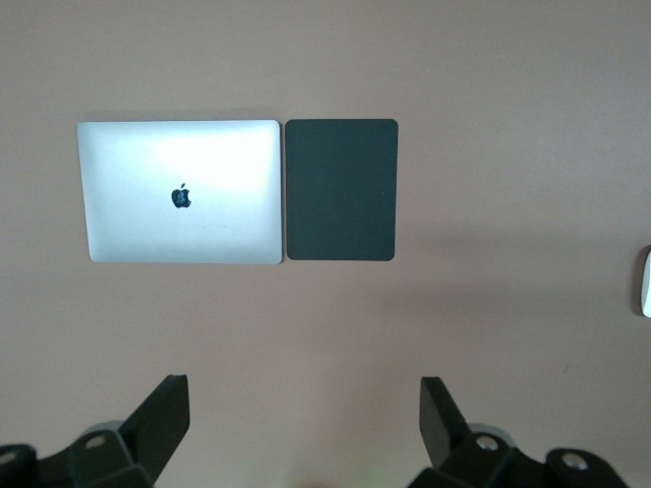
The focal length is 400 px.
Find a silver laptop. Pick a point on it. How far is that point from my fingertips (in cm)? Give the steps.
Where the fingertips would meet: pixel (303, 397), depth ≈ 16.4 cm
Silver laptop: pixel (179, 192), depth ≈ 59.3 cm
Forward = object depth - fingertip depth = 59.3 - 16.4 = 42.9 cm
Right of the fingertips ≈ -21.4 cm
Down from the fingertips ≈ -14.6 cm
Total distance = √(forward² + right² + down²) = √(42.9² + (-21.4)² + (-14.6)²) = 50.1 cm
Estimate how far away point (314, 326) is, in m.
0.625
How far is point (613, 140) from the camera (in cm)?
56.1
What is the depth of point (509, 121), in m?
0.562
